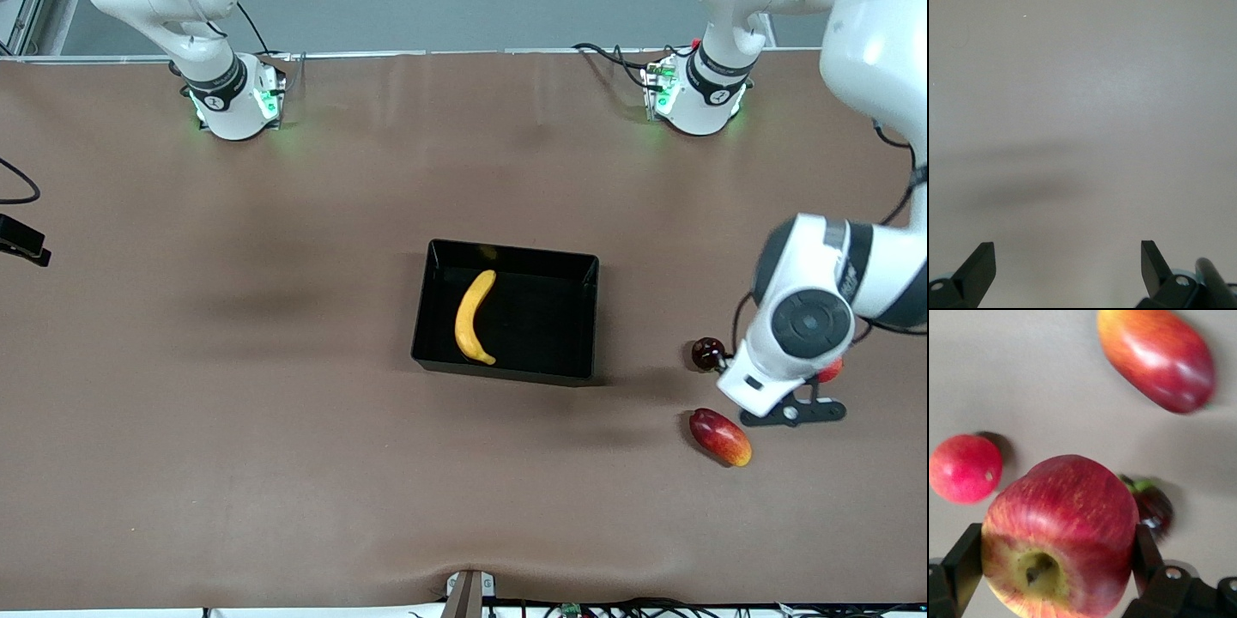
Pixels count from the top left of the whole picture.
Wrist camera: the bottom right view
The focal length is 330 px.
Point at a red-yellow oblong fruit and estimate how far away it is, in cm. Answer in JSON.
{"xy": [1155, 348], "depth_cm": 24.6}
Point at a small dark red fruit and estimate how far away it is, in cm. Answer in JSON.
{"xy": [1155, 507], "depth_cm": 29.1}
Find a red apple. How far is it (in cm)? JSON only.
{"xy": [1060, 547], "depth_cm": 12.1}
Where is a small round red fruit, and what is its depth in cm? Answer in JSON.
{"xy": [964, 469], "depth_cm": 33.5}
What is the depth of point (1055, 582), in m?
0.131
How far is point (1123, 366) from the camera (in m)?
0.265
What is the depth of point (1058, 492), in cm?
12.9
